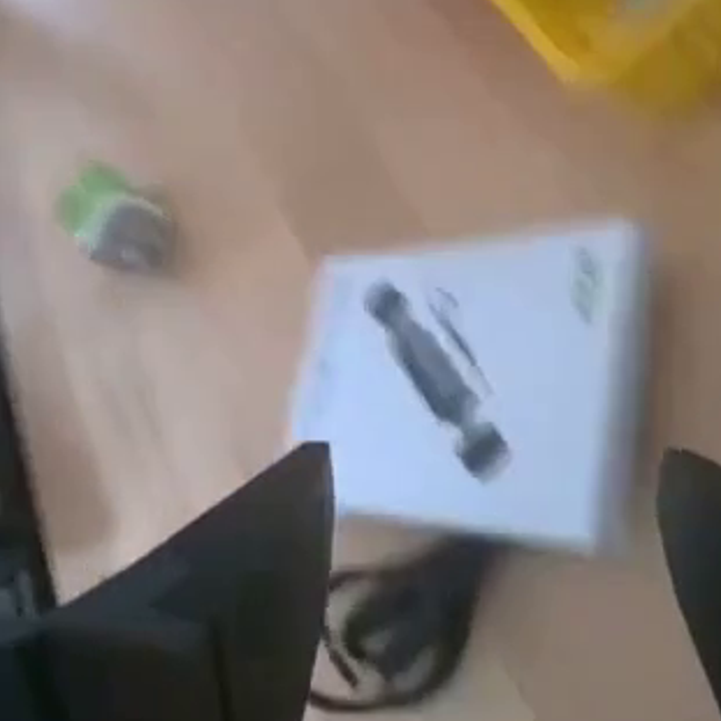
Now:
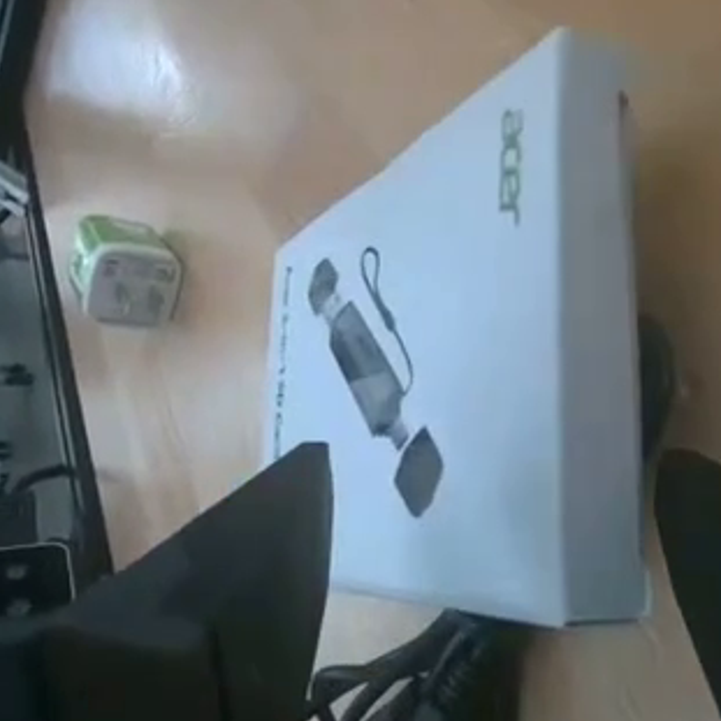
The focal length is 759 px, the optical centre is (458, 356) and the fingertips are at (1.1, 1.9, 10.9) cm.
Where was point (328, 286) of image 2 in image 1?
[390, 303]
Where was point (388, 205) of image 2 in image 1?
[469, 268]
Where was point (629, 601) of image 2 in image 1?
[624, 547]
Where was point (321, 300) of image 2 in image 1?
[382, 311]
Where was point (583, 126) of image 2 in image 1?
[637, 282]
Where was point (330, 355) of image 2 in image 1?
[388, 353]
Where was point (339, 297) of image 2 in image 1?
[403, 314]
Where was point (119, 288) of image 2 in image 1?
[122, 239]
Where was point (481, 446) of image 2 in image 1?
[546, 446]
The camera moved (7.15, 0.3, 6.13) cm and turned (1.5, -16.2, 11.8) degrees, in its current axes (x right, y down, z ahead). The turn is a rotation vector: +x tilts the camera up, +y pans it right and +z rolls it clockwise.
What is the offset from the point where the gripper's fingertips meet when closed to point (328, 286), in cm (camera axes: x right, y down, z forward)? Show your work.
Match in image 1: (390, 303)
Lens distortion: small
Without the rotation = (390, 303) rotated by (-1.5, 16.2, -11.8) degrees = (597, 315)
Disparity in x = 597 − 328 = 269 px
Pixels from centre = 597 − 458 = 139 px
Depth = (focal length × move right − pixels from centre × move ahead) ÷ disparity = (759 × 7.15 − 139 × 6.13) ÷ 269 = (5426.85 − 852.07) ÷ 269 = 4574.78 ÷ 269 = 17.0 cm
Right of the camera = (x − centre x) × depth ÷ focal length = (328 − 458) × 17.0 ÷ 759 = -2.9 cm
Down from the camera = (y − centre y) × depth ÷ focal length = (286 − 356) × 17.0 ÷ 759 = -1.6 cm
From the fingertips = (right, down, depth) − fingertips = (-2.9, -1.6, 17.0) − (1.1, 1.9, 10.9) = (-4.0, -3.5, 6.1) cm
Between the fingers? no
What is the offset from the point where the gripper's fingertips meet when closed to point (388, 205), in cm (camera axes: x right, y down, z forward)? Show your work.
Match in image 1: (469, 268)
Lens distortion: small
Without the rotation = (469, 268) rotated by (-1.5, 16.2, -11.8) degrees = (671, 262)
Disparity in x = 671 − 388 = 283 px
Pixels from centre = 671 − 458 = 213 px
Depth = (focal length × move right − pixels from centre × move ahead) ÷ disparity = (759 × 7.15 − 213 × 6.13) ÷ 283 = (5426.85 − 1305.69) ÷ 283 = 4121.16 ÷ 283 = 14.6 cm
Right of the camera = (x − centre x) × depth ÷ focal length = (388 − 458) × 14.6 ÷ 759 = -1.3 cm
Down from the camera = (y − centre y) × depth ÷ focal length = (205 − 356) × 14.6 ÷ 759 = -2.9 cm
From the fingertips = (right, down, depth) − fingertips = (-1.3, -2.9, 14.6) − (1.1, 1.9, 10.9) = (-2.4, -4.8, 3.7) cm
Between the fingers? no
